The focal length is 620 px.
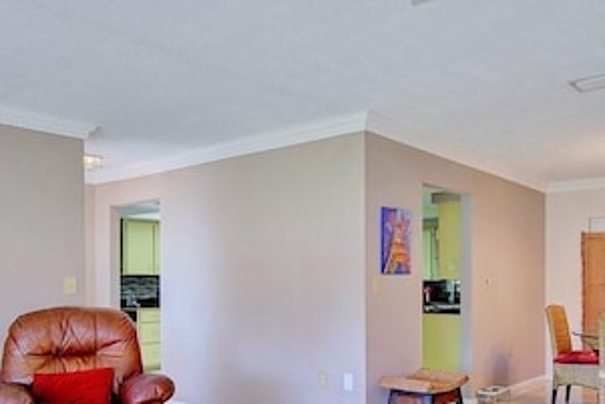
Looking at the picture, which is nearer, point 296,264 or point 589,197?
point 296,264

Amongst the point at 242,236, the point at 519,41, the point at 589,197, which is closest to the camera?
the point at 519,41

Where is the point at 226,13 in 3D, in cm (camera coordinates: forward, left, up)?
(290, 33, 82)

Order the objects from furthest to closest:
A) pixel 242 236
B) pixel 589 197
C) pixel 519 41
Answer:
pixel 589 197 > pixel 242 236 > pixel 519 41

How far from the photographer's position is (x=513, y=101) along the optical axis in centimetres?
415

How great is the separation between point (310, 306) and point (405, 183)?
122 cm

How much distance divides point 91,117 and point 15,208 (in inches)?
32.4

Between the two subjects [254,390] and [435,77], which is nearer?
[435,77]

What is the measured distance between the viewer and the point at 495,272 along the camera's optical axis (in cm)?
605

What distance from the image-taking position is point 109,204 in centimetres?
658

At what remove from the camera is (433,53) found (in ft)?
11.0

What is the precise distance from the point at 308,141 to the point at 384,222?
86 centimetres

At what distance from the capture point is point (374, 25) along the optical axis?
9.87 feet

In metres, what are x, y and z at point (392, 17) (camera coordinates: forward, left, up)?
(2.92, -0.42, 0.83)

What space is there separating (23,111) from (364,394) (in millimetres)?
3067

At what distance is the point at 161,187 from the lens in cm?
599

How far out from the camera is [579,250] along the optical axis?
6.93 metres

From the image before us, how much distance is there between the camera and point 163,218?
5.87m

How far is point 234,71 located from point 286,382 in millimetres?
2448

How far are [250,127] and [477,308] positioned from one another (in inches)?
106

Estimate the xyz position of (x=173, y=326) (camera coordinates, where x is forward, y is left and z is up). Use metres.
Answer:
(5.68, 1.19, -1.17)

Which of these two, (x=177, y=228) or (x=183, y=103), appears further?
(x=177, y=228)

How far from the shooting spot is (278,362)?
15.9 feet
